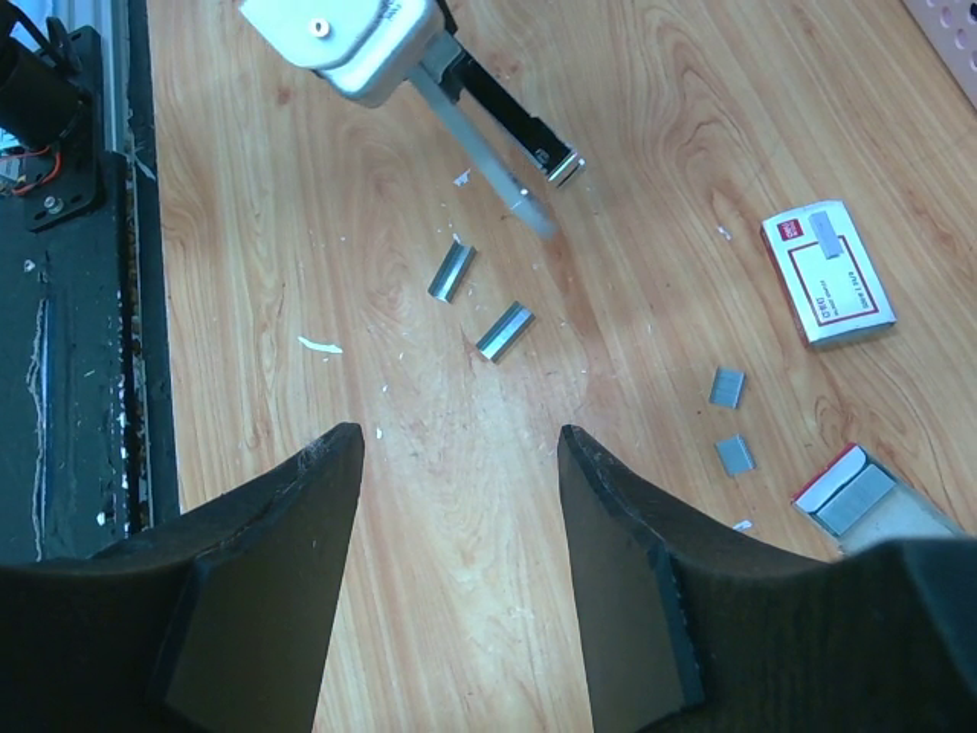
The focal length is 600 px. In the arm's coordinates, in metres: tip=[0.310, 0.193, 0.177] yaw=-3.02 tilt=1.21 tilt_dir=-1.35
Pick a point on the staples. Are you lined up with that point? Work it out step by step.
Staples: at (506, 330)
Where the gripper would land if lowered vertically: (550, 503)
Offset right in the picture ≈ -0.021 m
Offset up in the picture ≈ 0.094 m
Picture right, in the arm's axes = (cos(yaw), sin(yaw)) = (cos(-3.02), sin(-3.02)) = (-0.993, -0.121)
Picture up, in the arm's axes = (-sin(yaw), cos(yaw)) = (0.121, -0.993)
Move = offset right × picture right + offset up × picture up = -0.021 × (-0.993, -0.121) + 0.094 × (0.121, -0.993) = (0.032, -0.091) m
Target = tip + move = (0.310, 0.193) + (0.032, -0.091) = (0.342, 0.102) m
Distance to move = √(0.032² + (-0.091)²) = 0.096 m
Lined up (within 0.02 m)? 0.096 ≥ 0.02, so no
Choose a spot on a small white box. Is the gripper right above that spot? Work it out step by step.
Small white box: at (829, 272)
Where the gripper would land if lowered vertically: (550, 503)
Offset right in the picture ≈ 0.141 m
Offset up in the picture ≈ 0.104 m
Picture right, in the arm's axes = (cos(yaw), sin(yaw)) = (cos(-3.02), sin(-3.02)) = (-0.993, -0.121)
Picture up, in the arm's axes = (-sin(yaw), cos(yaw)) = (0.121, -0.993)
Move = offset right × picture right + offset up × picture up = 0.141 × (-0.993, -0.121) + 0.104 × (0.121, -0.993) = (-0.127, -0.120) m
Target = tip + move = (0.310, 0.193) + (-0.127, -0.120) = (0.183, 0.073) m
Distance to move = √((-0.127)² + (-0.120)²) = 0.175 m
Lined up (within 0.02 m)? 0.175 ≥ 0.02, so no
